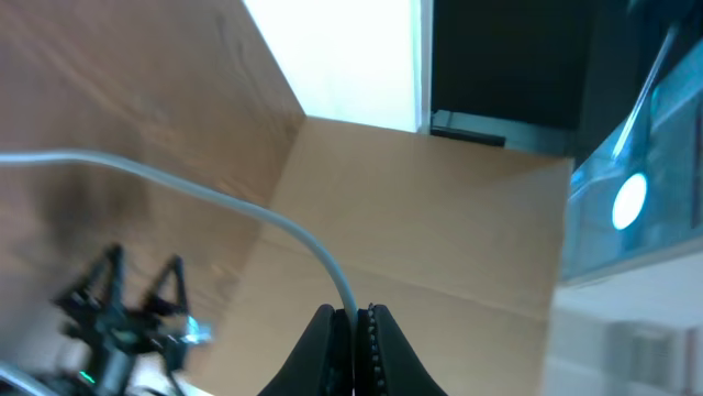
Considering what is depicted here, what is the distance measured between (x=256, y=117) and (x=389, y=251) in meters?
0.47

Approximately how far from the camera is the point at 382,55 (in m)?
0.76

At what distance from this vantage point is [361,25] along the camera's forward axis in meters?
0.69

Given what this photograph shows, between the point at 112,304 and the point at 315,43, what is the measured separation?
638 mm

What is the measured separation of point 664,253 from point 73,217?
1811 mm

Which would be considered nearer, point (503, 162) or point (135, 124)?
point (135, 124)

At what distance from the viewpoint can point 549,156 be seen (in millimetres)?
921

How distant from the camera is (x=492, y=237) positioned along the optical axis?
87.8 cm

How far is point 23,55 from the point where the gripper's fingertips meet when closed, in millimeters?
524

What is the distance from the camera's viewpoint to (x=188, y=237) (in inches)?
29.01

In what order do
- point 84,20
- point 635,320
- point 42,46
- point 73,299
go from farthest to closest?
point 635,320 → point 84,20 → point 42,46 → point 73,299

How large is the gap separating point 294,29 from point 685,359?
3.07 meters

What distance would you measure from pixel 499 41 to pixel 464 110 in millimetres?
244

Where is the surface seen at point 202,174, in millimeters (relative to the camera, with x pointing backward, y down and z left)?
(-732, -49, 312)

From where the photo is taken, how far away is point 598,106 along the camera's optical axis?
78.4cm

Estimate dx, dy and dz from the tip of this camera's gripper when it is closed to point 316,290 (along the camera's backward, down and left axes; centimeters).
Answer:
(-82.9, 20.6, 9.5)

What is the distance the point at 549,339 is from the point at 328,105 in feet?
2.62

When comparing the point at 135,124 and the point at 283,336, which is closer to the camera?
the point at 135,124

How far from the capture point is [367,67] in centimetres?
81.1

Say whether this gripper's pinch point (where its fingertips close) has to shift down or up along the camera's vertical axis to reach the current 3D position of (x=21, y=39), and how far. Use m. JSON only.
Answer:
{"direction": "up", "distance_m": 0.212}

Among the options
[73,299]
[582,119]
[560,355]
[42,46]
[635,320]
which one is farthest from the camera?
[560,355]

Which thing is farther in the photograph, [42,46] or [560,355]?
[560,355]

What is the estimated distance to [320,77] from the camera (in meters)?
0.90

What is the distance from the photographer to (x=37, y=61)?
16.41 inches

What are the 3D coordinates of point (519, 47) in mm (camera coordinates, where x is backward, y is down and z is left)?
(-707, -300, -329)

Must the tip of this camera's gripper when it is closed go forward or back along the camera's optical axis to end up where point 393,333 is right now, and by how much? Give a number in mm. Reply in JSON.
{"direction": "back", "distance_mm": 19}

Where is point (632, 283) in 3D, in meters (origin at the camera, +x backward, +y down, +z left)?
(-1.737, 0.417, -1.368)
